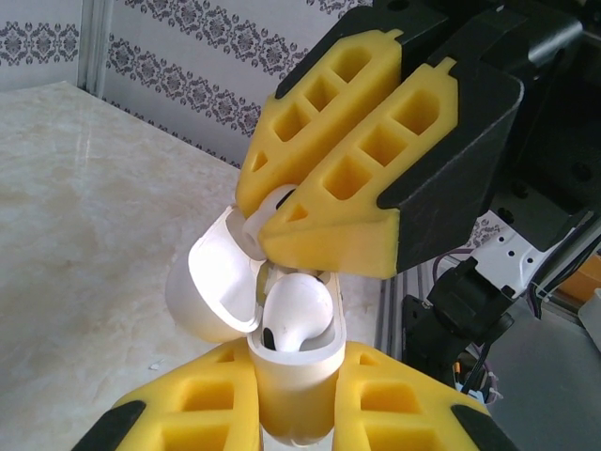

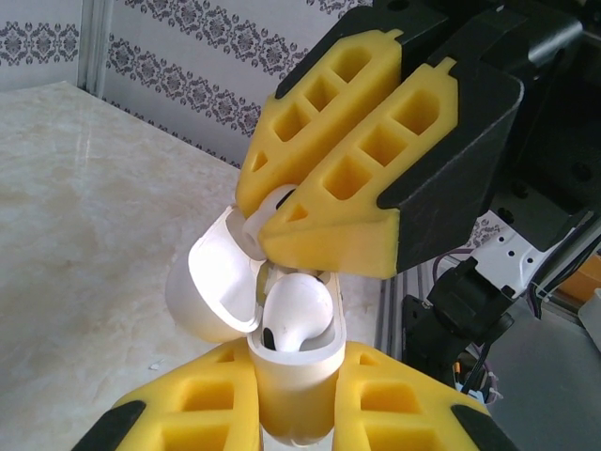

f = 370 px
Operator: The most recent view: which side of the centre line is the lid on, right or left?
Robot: left
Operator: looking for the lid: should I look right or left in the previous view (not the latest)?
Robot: left
